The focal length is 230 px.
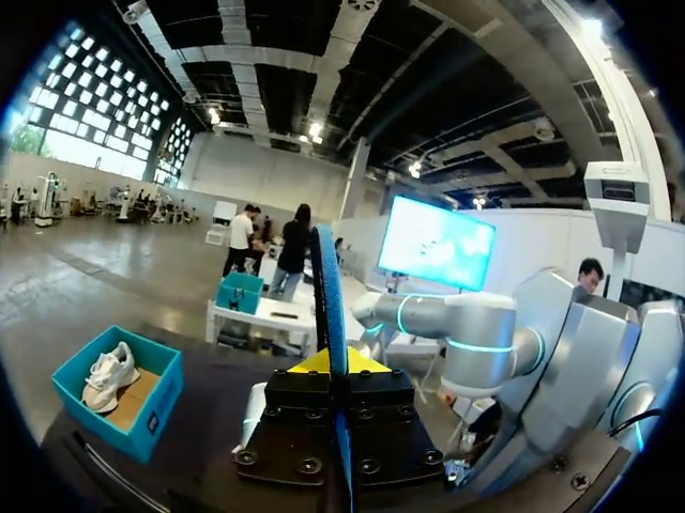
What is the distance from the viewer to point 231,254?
387.3cm

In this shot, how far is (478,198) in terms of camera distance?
641.6cm

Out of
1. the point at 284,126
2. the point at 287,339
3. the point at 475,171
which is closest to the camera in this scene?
the point at 287,339

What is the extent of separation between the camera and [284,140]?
23.044ft

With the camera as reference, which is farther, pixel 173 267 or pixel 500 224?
pixel 173 267

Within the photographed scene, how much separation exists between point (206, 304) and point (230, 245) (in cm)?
127.4

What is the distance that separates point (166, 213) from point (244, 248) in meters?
5.622

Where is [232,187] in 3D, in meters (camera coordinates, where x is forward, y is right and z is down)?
(7.097, -3.828, -2.646)

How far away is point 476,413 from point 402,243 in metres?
1.746

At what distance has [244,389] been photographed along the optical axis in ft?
2.144

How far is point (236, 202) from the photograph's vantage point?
713.5 cm

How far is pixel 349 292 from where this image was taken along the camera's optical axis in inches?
196.61

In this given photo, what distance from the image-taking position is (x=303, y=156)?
23.956ft

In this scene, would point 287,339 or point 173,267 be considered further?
point 173,267

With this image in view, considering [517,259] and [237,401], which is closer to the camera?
[237,401]

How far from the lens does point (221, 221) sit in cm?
677.7

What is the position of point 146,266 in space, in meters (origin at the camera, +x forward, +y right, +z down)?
(3.183, -3.763, 0.090)

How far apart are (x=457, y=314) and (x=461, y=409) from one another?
2.099 meters

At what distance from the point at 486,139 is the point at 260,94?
226.24 inches

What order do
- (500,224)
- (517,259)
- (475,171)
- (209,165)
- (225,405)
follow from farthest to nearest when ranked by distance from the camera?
(209,165), (475,171), (500,224), (517,259), (225,405)

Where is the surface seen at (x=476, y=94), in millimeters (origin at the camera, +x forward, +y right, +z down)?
(2837, 2604, -3208)

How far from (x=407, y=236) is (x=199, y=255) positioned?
206.34 inches

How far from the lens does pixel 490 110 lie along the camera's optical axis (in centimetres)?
304.0
